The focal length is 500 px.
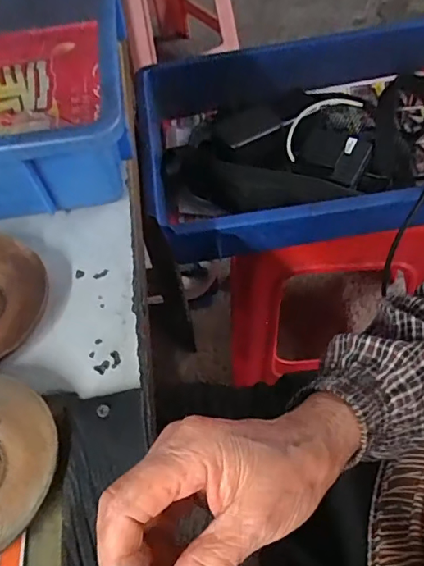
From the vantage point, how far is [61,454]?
28.3 cm

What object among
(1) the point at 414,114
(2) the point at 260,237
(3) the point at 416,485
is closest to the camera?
(3) the point at 416,485

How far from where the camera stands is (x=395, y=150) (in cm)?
65.8

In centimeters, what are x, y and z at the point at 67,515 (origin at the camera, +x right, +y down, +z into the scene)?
(-7.9, 12.8, 26.4)

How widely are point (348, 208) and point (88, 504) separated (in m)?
0.386

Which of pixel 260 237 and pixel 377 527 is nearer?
pixel 377 527

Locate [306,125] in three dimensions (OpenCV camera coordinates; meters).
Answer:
(0.130, -0.208, 0.710)

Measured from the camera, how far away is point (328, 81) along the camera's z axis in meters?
0.730

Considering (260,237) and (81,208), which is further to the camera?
(260,237)

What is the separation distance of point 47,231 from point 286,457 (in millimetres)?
280

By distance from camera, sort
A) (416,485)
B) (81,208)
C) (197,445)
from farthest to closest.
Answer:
(81,208) > (416,485) > (197,445)

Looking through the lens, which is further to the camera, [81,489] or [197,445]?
[81,489]

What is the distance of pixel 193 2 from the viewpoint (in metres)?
1.794

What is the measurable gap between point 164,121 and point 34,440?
54.5 cm

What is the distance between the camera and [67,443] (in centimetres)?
28.8

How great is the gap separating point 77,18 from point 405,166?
40.5cm

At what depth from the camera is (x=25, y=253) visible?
380mm

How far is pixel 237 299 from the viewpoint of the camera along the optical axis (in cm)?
85.9

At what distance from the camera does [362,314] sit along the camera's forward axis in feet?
3.587

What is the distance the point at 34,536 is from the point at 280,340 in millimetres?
859

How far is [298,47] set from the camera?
0.687 meters

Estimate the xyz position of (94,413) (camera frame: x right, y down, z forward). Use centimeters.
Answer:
(-7.1, 8.0, 29.9)

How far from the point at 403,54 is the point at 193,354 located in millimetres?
654
